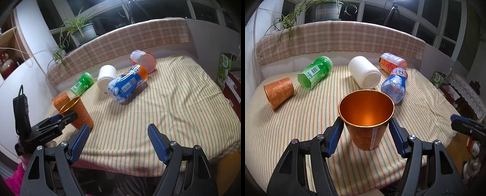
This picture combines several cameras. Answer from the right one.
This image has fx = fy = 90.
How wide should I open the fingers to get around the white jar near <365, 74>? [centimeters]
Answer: 6.8 centimeters
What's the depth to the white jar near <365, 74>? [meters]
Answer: 0.231 meters
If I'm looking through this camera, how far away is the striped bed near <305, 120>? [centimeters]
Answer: 16.6 centimeters
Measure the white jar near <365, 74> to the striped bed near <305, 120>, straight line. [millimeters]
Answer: 183 millimeters
